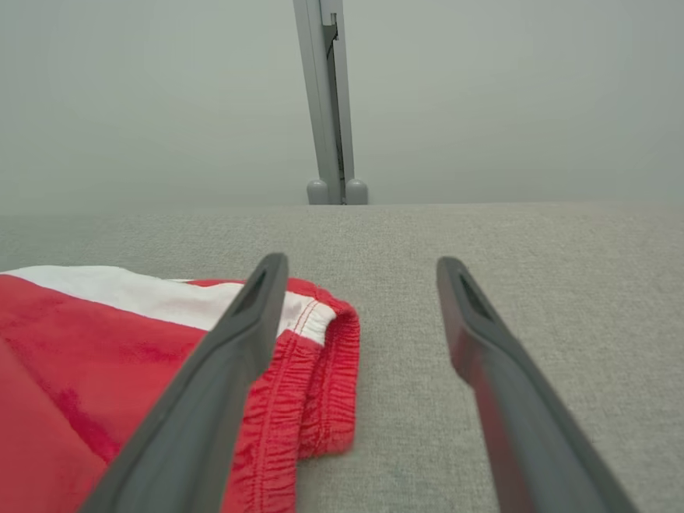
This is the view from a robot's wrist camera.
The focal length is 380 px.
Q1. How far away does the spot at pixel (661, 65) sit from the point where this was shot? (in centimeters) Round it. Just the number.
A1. 48

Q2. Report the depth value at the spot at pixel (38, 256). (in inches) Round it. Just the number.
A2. 14

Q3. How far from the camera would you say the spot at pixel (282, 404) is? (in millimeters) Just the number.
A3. 176

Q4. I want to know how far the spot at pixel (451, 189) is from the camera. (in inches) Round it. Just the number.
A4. 26

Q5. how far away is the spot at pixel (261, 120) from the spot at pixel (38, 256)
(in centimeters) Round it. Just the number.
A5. 38

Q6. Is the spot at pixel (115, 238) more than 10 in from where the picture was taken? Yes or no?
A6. yes

